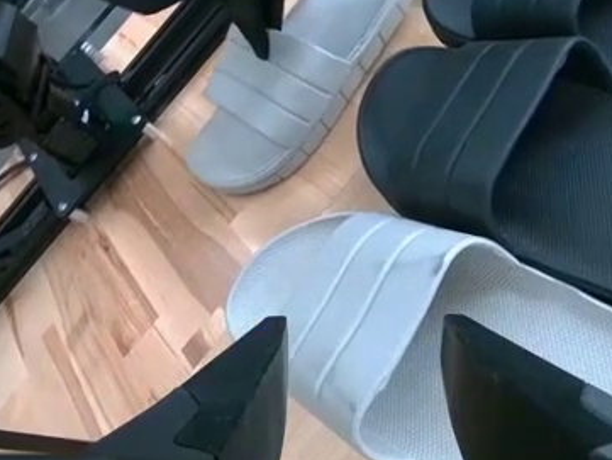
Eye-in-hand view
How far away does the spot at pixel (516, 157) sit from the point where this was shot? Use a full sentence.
In this image, the depth of the spot at pixel (516, 157) is roughly 0.251 m.
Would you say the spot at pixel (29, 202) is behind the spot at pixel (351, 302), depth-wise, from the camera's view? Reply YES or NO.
YES
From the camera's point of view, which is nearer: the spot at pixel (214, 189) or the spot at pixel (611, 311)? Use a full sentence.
Of the spot at pixel (214, 189) and the spot at pixel (611, 311), nearest the camera position is the spot at pixel (611, 311).
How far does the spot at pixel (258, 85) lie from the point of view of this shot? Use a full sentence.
The scene depth at the spot at pixel (258, 85) is 0.398 m.
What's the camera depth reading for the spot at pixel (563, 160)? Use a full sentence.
The depth of the spot at pixel (563, 160) is 0.239 m.
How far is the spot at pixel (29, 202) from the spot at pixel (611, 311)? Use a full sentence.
A string stretched from the spot at pixel (29, 202) to the spot at pixel (611, 311) would measure 0.534 m.
